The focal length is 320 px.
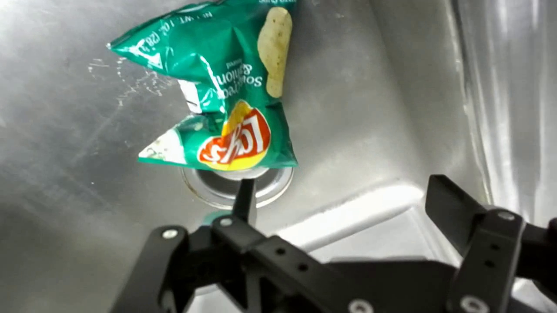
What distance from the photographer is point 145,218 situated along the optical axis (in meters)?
0.356

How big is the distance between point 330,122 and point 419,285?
22.6cm

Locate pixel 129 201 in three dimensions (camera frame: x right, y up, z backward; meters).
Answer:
(-0.161, -0.052, -0.337)

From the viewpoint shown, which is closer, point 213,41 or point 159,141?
point 213,41

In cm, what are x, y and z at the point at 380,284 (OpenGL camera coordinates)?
(2.6, -3.5, -8.4)

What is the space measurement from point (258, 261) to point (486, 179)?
6.34 inches

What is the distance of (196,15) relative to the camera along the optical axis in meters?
0.180

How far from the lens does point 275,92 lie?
0.747ft

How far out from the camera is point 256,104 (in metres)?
0.220

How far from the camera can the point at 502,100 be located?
147 millimetres

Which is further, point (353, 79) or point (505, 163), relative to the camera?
point (353, 79)

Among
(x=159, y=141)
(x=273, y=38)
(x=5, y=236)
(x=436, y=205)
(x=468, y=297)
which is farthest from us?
(x=5, y=236)

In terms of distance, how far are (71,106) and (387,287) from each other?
28.0 cm

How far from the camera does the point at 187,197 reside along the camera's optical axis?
349 mm

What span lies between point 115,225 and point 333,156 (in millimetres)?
249

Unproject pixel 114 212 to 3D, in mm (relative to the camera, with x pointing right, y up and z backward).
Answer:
(-179, -64, -341)

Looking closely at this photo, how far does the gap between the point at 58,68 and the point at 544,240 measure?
0.307m

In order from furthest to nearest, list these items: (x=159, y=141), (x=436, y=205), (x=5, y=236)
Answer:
1. (x=5, y=236)
2. (x=159, y=141)
3. (x=436, y=205)

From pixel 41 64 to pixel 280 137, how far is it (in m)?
0.188

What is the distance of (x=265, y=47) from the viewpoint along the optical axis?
206 mm

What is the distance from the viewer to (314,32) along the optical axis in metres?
0.245

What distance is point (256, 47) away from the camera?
200 millimetres

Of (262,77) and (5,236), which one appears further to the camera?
(5,236)
